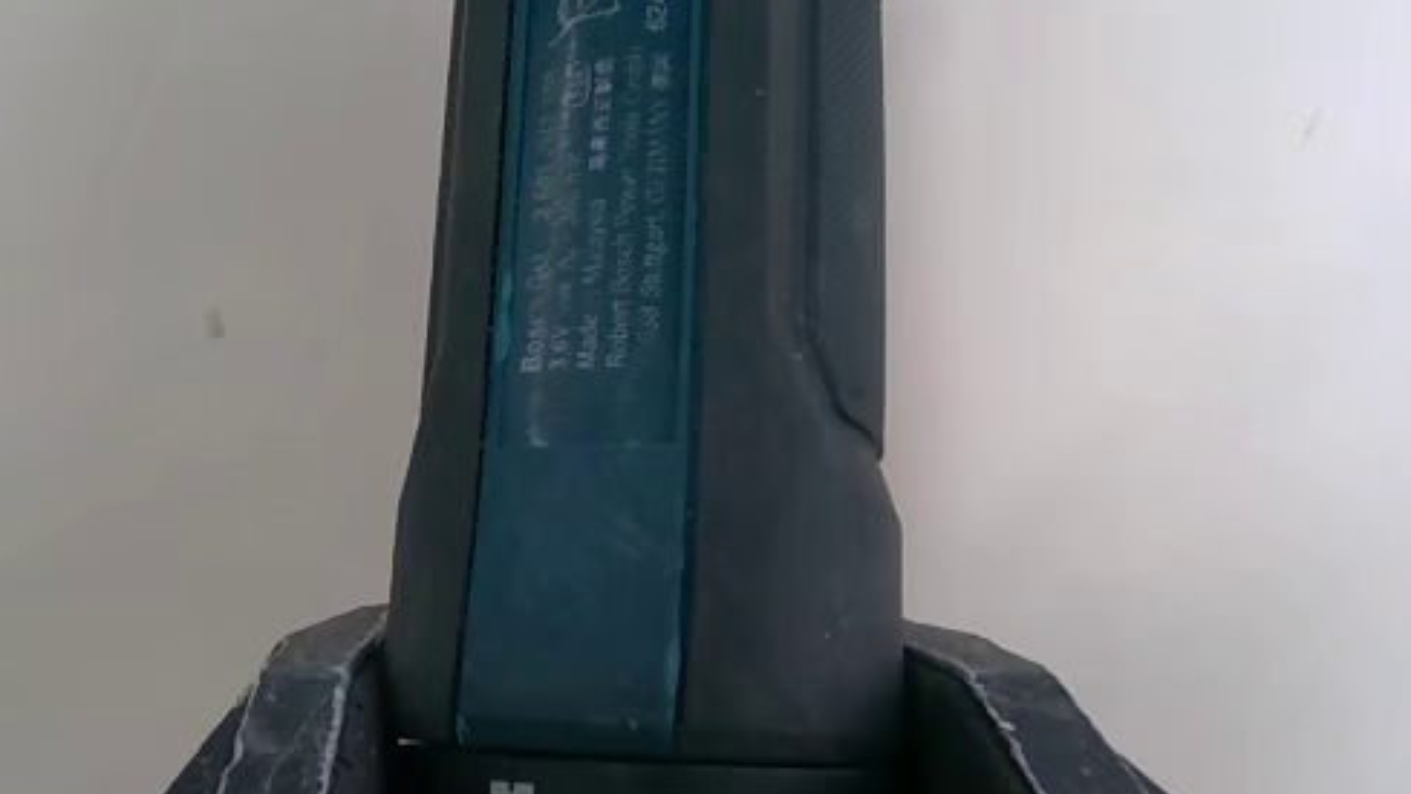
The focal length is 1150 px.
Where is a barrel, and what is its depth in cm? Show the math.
Position in the image: (665, 408)
Edge pixels: (400, 520), (893, 513)
Size in the image = sqrt((893 - 400)^2 + (520 - 513)^2) = 493 px
Physical size: about 3.3 cm
Distance from the camera = focal length * physical size / size in the image = 1150 * 3.3 / 493 = 7.7 cm
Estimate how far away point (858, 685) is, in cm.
7.5
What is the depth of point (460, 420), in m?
0.08
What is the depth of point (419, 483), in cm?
7.8
